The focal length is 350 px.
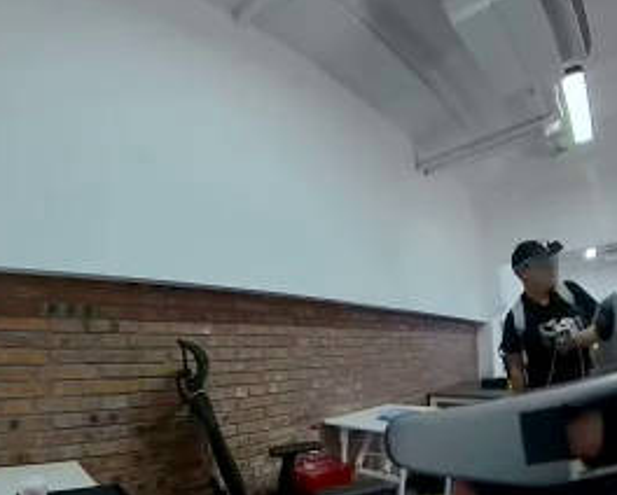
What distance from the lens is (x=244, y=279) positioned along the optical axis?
153.9 centimetres

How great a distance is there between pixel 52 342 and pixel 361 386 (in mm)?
1930

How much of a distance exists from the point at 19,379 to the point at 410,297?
8.636ft

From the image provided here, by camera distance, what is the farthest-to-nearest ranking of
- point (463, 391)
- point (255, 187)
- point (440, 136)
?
1. point (440, 136)
2. point (463, 391)
3. point (255, 187)

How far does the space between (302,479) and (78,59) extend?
211.5 centimetres

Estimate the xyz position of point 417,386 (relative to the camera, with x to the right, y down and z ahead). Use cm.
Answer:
(96.8, 111.7, 298.6)

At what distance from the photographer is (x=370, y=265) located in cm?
244.5

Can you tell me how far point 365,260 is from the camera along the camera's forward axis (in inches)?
94.78

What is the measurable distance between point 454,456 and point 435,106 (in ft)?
12.03

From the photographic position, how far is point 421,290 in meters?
3.04

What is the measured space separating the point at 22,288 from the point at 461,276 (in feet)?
13.26

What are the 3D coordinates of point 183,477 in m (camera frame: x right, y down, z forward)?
(-0.453, 0.946, 1.190)

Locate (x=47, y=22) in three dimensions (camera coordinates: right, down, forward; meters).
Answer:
(-0.933, -0.998, 1.106)

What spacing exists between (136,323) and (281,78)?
69.46 inches

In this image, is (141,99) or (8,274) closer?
(8,274)

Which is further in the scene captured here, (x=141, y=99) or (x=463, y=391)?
(x=463, y=391)

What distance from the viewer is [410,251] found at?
3.02m

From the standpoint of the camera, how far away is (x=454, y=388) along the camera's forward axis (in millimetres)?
3402

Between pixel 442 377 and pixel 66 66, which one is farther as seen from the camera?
pixel 442 377

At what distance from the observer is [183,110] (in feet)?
5.02

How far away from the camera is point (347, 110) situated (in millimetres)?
2799

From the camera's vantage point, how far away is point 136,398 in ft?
3.72

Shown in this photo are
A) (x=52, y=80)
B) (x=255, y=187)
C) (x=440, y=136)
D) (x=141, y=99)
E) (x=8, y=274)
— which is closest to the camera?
(x=8, y=274)
